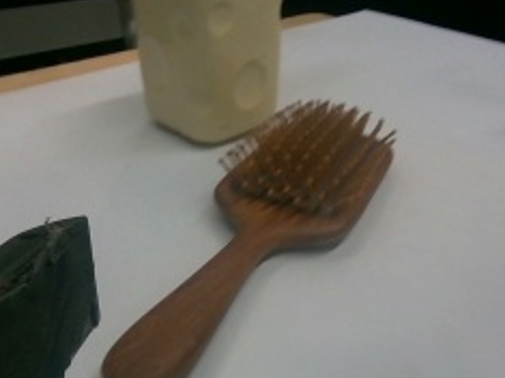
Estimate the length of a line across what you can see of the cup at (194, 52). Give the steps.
Real size ≈ 9.8 cm
Edges: (138, 52), (278, 52)
Size in pixels = 278 - 138 = 140 px
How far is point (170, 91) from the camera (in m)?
0.325
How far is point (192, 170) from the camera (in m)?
0.308
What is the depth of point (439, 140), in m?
0.366
